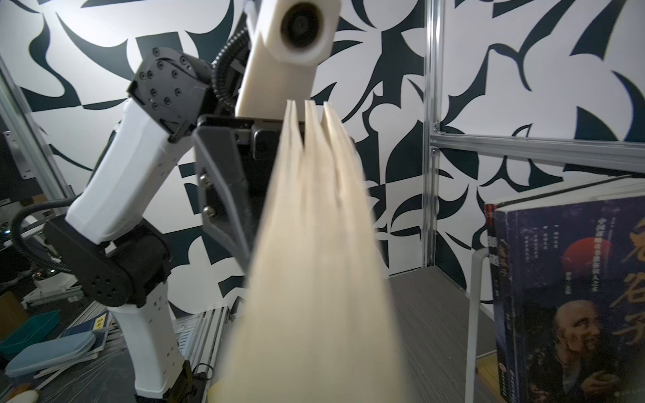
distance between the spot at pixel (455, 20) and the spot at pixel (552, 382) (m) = 0.670
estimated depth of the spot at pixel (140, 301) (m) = 0.309
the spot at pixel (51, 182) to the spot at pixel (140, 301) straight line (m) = 0.501
